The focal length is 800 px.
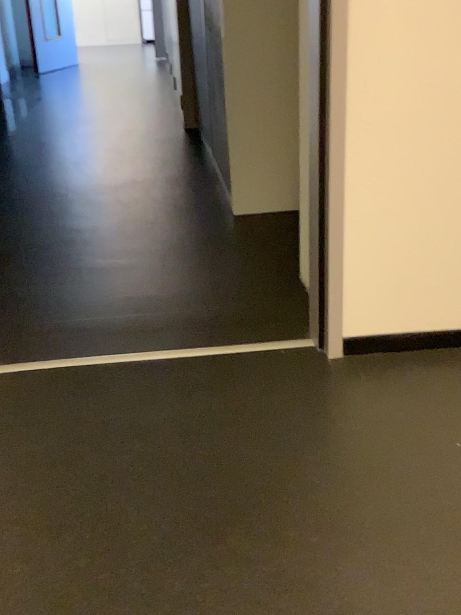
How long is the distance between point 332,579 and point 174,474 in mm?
400

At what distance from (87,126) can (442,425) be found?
3775 mm

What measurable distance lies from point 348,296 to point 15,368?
0.82m

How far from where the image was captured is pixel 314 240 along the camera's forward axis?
7.02 feet

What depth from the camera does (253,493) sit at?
146 centimetres

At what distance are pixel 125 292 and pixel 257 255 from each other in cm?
51

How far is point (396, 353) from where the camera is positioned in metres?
1.96

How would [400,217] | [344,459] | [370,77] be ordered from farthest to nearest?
[400,217] → [370,77] → [344,459]

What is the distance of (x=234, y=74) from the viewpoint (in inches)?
116

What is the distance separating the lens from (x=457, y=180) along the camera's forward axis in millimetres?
1829

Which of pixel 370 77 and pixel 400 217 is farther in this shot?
pixel 400 217

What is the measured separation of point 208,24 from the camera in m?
2.94

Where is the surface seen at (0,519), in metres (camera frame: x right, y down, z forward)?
(-0.41, 0.37, 1.42)

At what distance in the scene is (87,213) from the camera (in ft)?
10.6

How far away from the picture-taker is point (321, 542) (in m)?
1.33

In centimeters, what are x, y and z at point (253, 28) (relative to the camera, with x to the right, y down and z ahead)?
(8, -102, 291)

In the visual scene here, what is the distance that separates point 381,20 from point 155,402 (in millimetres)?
955

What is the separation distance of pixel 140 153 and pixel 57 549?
10.1 ft

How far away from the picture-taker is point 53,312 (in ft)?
7.51

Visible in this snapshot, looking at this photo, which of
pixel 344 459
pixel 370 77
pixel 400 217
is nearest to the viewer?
pixel 344 459

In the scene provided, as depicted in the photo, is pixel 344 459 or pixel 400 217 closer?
pixel 344 459

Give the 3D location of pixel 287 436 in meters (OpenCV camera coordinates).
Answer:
(0.12, 0.26, 1.63)
